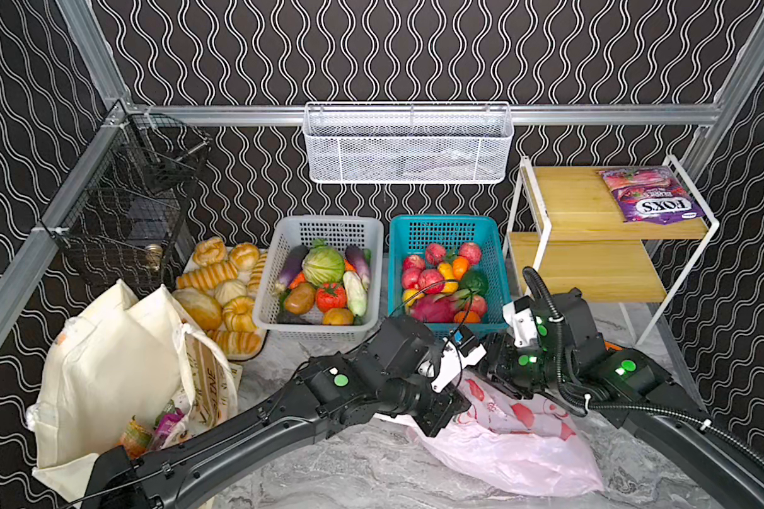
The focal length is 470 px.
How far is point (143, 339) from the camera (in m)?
0.80
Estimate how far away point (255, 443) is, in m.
0.46
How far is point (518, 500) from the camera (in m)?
0.85
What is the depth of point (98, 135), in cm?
87.7
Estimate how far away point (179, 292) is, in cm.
107.7
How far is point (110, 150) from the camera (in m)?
0.85
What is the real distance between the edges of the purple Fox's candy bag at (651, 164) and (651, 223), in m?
0.14
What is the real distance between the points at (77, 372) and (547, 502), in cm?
82.8
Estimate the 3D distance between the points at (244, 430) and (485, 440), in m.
0.36
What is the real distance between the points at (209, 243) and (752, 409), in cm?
123.0
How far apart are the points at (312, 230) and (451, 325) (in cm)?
43.6
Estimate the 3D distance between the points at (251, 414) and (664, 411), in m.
0.42
